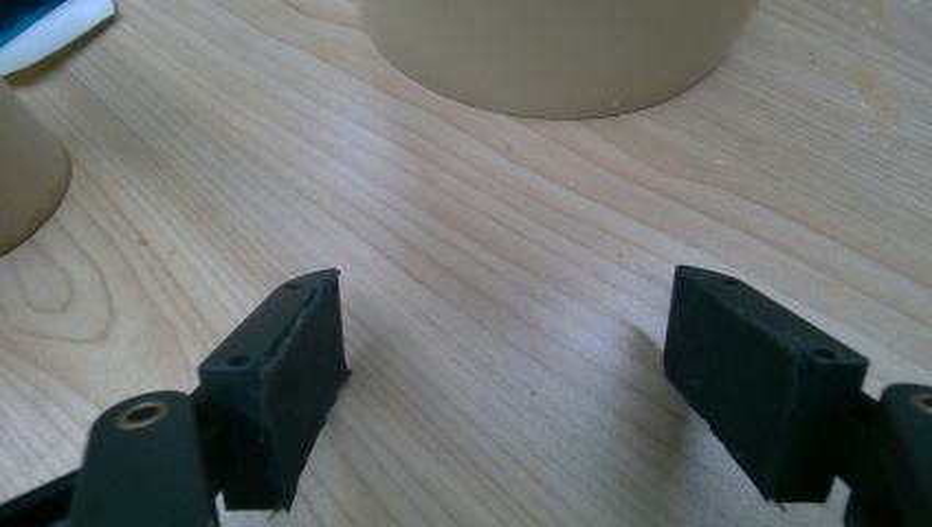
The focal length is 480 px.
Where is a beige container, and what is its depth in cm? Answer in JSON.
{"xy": [561, 60], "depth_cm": 12.6}
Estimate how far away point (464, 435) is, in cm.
9.7
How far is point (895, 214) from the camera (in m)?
0.125
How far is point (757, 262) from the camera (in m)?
0.118
